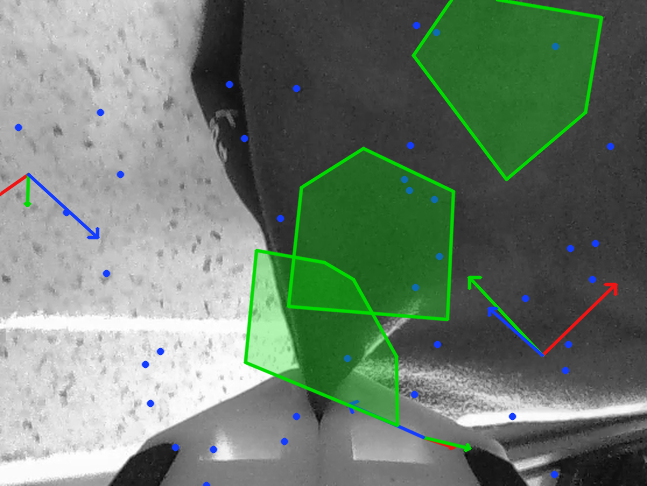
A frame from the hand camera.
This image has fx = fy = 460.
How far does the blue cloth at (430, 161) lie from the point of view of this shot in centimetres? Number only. 18.5
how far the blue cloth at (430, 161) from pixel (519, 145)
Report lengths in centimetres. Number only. 5.6
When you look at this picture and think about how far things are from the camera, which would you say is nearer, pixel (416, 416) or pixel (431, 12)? pixel (416, 416)
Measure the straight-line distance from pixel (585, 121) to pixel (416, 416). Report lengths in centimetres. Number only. 22.7
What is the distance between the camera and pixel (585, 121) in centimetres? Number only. 23.9
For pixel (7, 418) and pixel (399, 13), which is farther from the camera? pixel (399, 13)
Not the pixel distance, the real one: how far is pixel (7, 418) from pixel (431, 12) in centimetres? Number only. 19.9
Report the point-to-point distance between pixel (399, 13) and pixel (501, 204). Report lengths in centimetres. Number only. 9.9
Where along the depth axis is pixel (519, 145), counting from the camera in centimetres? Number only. 21.2
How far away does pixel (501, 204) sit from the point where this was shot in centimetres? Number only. 21.1
